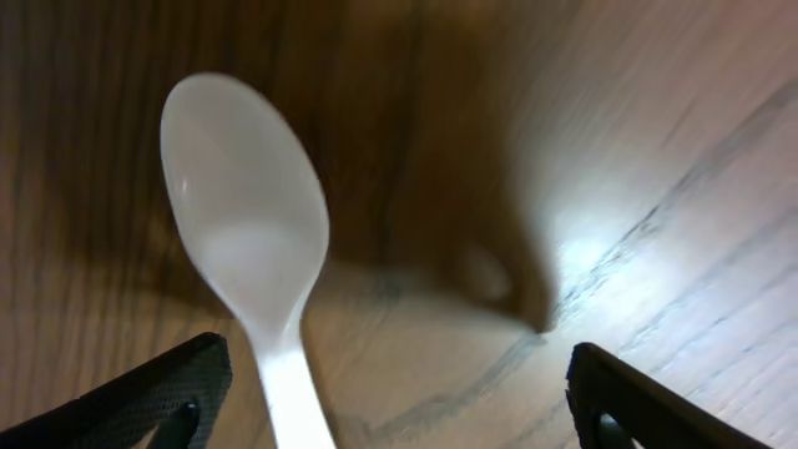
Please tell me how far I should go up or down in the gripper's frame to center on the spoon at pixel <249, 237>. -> Up by 1.1 in
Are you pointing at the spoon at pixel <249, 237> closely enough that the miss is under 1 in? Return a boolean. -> False
